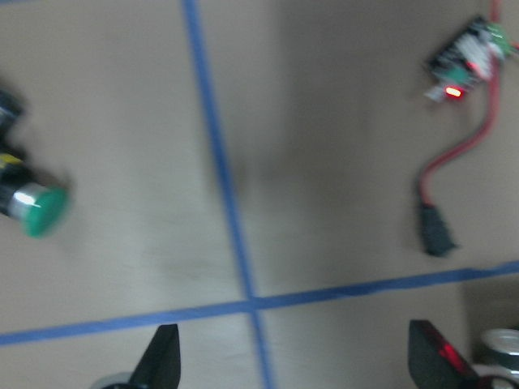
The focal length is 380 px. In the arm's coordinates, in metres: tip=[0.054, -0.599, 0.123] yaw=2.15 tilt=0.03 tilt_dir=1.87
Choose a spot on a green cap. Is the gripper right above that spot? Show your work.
Green cap: at (44, 214)
Where the gripper would land: (274, 251)
Error right in the picture ≈ -0.159 m
Error up in the picture ≈ 0.037 m
Picture right, in the arm's axes = (cos(yaw), sin(yaw)) = (cos(2.15), sin(2.15)) = (-0.547, 0.837)
Picture up, in the arm's axes = (-sin(yaw), cos(yaw)) = (-0.837, -0.547)
Move = error right × picture right + error up × picture up = -0.159 × (-0.547, 0.837) + 0.037 × (-0.837, -0.547) = (0.056, -0.153) m
Goal = tip + move = (0.054, -0.599) + (0.056, -0.153) = (0.110, -0.752) m
Distance to move = √(0.056² + (-0.153)²) = 0.163 m
Lined up (within 0.02 m)? 0.163 ≥ 0.02, so no
